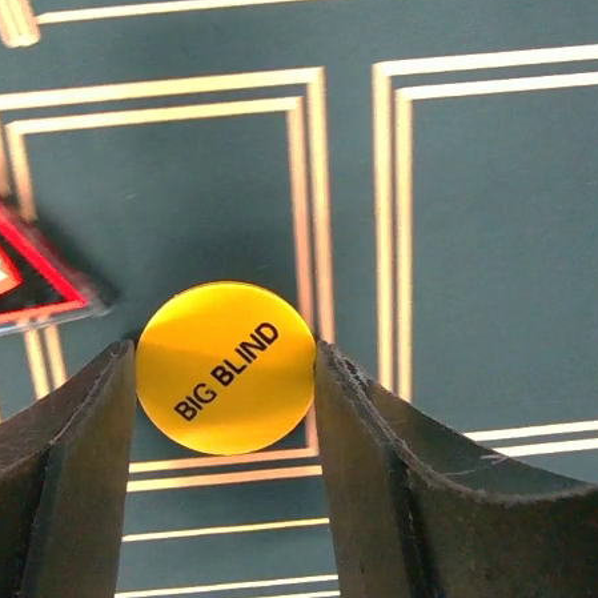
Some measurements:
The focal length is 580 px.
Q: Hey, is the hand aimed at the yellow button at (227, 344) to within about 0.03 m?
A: Yes
